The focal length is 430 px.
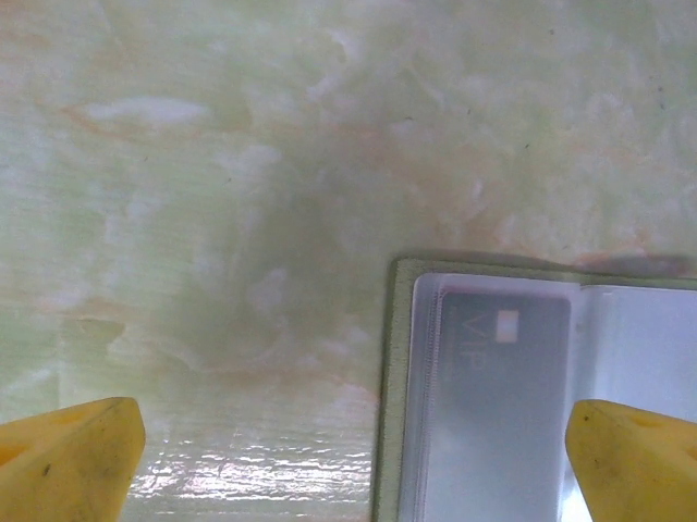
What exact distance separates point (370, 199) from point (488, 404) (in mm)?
82

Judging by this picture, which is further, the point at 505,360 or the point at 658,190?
the point at 658,190

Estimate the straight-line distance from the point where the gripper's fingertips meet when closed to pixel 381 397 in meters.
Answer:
0.06

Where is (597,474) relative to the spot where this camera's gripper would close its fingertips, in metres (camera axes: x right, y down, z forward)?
(0.048, 0.013, -0.012)

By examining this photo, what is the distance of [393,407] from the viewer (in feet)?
0.48

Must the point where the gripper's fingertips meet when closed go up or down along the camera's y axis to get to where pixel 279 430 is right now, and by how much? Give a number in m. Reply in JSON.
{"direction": "down", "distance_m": 0.024}

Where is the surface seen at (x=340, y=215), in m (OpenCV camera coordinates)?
(-0.003, -0.015, 0.141)

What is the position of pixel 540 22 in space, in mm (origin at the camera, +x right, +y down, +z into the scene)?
(75, -93, 166)

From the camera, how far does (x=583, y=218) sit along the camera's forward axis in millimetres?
175

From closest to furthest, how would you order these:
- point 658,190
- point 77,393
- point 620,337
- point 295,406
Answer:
point 77,393
point 295,406
point 620,337
point 658,190

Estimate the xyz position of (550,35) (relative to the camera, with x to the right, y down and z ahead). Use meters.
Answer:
(0.080, -0.089, 0.168)

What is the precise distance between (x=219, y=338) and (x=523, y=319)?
103mm

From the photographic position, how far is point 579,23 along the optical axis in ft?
0.57

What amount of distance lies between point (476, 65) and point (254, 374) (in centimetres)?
13.4

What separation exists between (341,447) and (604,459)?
0.274 feet

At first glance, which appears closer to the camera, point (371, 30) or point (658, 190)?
point (371, 30)

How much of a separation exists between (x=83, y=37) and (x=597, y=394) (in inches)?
8.23

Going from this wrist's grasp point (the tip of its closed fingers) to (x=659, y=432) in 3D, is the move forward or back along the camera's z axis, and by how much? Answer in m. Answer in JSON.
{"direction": "back", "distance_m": 0.022}

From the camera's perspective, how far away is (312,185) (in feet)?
0.45

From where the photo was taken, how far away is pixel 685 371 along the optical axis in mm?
177

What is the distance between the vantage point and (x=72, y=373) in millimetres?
116

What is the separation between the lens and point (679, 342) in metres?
0.17

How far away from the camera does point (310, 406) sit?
0.14m

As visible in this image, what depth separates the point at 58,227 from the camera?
11.4 cm

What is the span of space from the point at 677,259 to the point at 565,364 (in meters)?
0.09

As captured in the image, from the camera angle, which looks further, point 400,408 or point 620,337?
point 620,337

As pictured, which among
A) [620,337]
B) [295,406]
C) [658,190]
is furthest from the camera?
[658,190]
